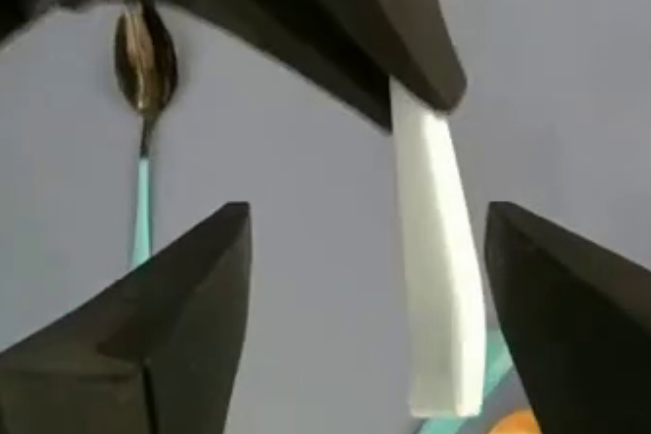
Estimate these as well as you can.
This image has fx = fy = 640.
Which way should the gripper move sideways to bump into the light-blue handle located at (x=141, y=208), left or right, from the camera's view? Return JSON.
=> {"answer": "left"}
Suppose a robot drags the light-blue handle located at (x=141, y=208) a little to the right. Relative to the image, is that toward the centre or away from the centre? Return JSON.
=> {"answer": "toward the centre"}
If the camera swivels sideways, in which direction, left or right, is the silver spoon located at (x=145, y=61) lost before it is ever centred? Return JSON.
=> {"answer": "right"}
